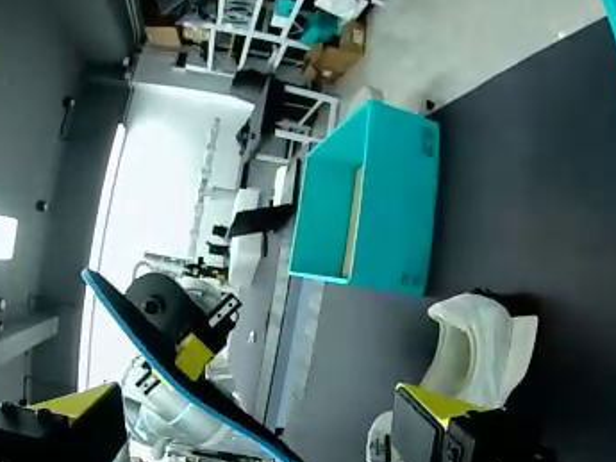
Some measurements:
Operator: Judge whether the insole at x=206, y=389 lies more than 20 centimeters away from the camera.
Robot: Yes
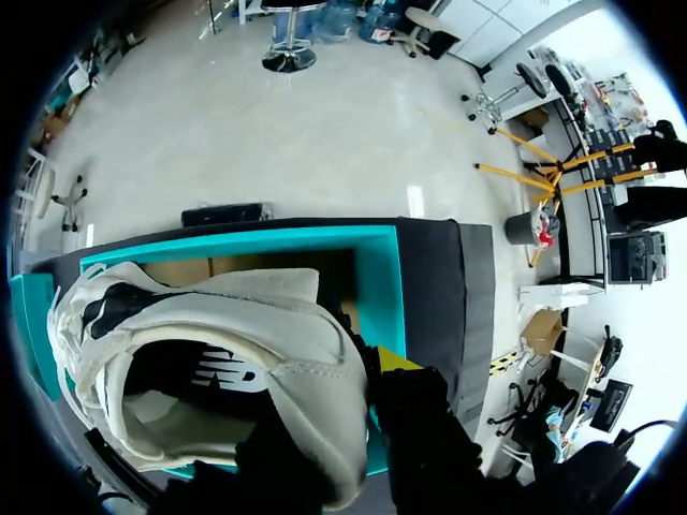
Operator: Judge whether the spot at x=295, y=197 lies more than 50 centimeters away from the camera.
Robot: Yes
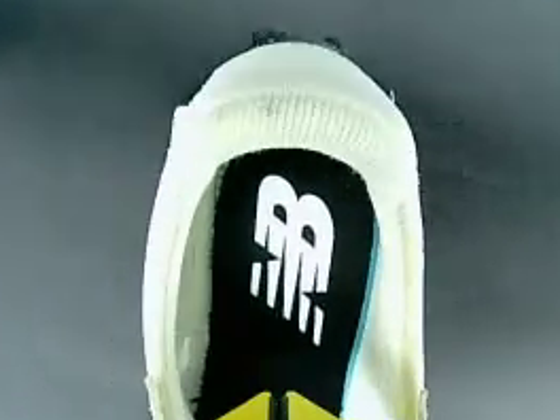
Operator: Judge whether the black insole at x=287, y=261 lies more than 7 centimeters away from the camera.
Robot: Yes
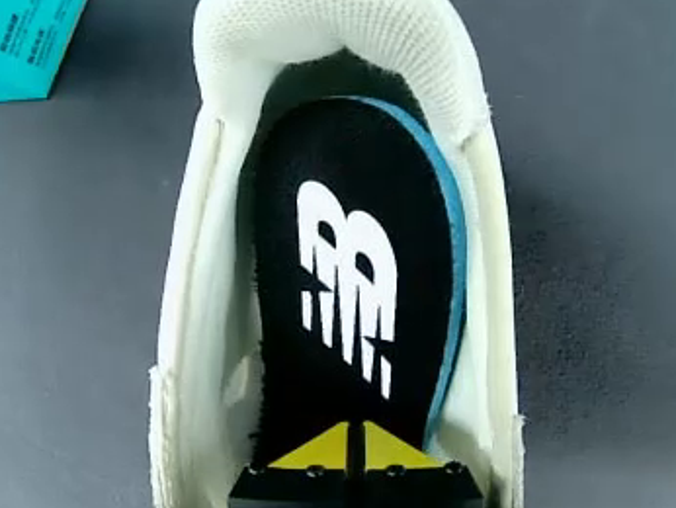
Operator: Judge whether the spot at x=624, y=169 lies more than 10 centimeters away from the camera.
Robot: Yes
